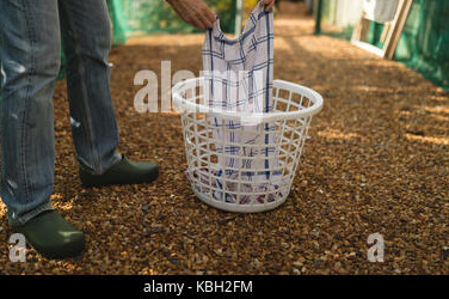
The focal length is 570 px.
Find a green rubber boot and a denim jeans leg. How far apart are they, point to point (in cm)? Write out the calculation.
Green rubber boot: pixel (121, 174), depth: about 186.3 cm
Denim jeans leg: pixel (86, 49), depth: about 171.9 cm
Difference in the image plane: about 39.7 cm
Depth difference = 186.3 - 171.9 = 14.4 cm
Straight-line distance = sqrt(difference in the image plane^2 + depth difference^2) = sqrt(39.7^2 + 14.4^2) = 42.2 cm
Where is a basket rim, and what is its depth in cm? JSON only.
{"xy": [245, 115], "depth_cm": 150.4}
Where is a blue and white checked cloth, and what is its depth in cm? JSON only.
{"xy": [240, 95], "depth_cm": 171.8}
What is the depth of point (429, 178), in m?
1.96
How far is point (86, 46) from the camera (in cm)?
171.4
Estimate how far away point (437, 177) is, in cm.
196.5
